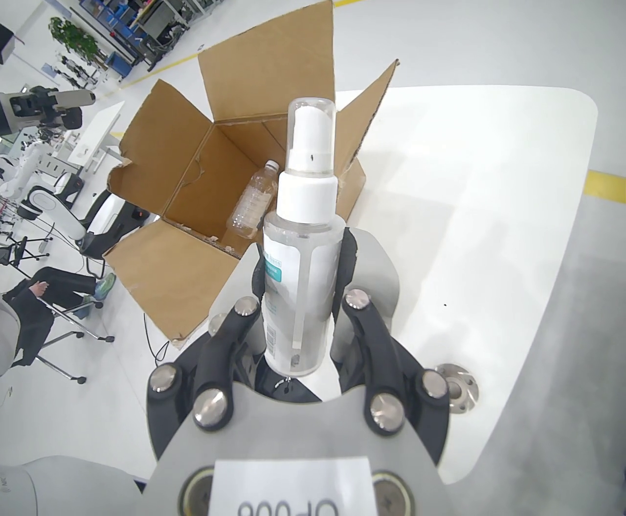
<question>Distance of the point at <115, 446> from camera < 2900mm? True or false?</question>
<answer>true</answer>
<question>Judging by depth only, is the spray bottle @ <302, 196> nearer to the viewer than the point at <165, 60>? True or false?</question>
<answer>true</answer>
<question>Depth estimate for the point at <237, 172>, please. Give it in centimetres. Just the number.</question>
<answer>56.7</answer>
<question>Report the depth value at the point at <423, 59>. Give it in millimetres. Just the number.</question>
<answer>1246</answer>
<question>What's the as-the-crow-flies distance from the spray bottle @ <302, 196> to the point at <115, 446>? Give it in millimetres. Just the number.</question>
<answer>2171</answer>
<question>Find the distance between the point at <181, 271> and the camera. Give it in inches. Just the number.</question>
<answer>12.5</answer>
